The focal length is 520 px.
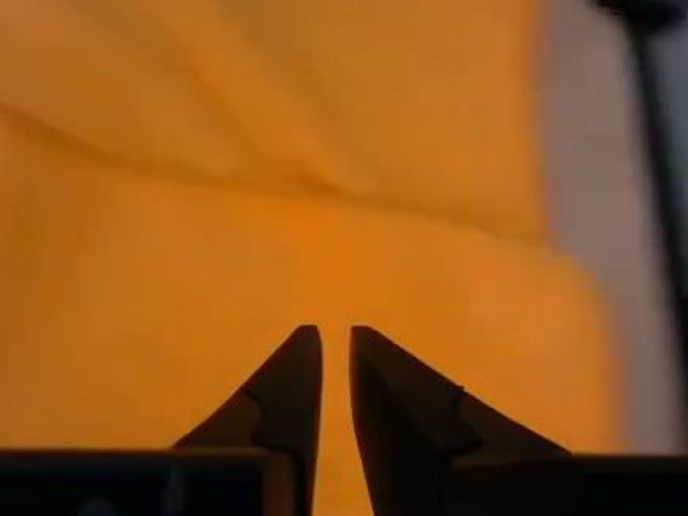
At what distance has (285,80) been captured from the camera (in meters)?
0.197

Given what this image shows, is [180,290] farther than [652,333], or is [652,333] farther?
[652,333]

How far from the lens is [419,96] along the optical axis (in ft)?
0.712

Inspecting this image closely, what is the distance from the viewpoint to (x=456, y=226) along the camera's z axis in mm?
208

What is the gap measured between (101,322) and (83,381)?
0.019m

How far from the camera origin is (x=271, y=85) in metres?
0.194

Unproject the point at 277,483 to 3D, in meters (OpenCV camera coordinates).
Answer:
(-0.005, 0.015, 0.034)

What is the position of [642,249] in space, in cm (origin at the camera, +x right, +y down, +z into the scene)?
(13.2, -0.4, 24.2)

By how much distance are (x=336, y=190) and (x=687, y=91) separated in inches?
7.80

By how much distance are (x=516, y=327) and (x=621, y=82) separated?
0.139m

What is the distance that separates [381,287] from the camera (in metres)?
0.190

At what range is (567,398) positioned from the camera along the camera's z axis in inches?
8.25

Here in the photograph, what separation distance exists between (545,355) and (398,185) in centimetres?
8.8

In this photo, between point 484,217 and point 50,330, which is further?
point 484,217

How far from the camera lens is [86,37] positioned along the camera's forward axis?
17.2 cm

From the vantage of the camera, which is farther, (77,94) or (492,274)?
(492,274)

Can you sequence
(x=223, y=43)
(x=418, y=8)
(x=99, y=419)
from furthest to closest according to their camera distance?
(x=418, y=8), (x=223, y=43), (x=99, y=419)

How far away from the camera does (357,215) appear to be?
0.194m

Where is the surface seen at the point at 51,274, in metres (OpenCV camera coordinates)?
(-0.092, 0.005, 0.153)

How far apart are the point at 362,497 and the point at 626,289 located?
0.482 feet

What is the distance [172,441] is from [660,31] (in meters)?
0.298

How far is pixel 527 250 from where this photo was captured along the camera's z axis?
0.218 m

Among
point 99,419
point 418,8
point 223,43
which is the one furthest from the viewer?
point 418,8
